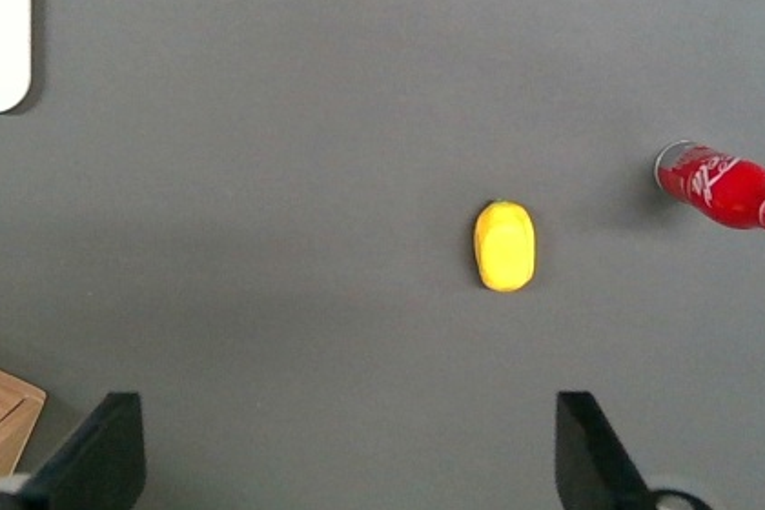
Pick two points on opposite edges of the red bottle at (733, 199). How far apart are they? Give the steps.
Physical size ≈ 4.9 cm
Endpoints: (725, 225), (747, 161)
Apparent size = √((747 - 725)² + (225 - 161)²) = 68 px
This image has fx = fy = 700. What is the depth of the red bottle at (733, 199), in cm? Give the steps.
Distance = focal length · physical size / apparent size = 700 · 4.9 / 68 = 50.4 cm
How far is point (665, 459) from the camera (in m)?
0.665
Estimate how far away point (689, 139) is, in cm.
61.1
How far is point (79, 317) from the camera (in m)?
0.644
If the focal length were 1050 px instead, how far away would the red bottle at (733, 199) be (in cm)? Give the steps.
Distance = focal length · physical size / apparent size = 1050 · 4.9 / 68 = 75.7 cm
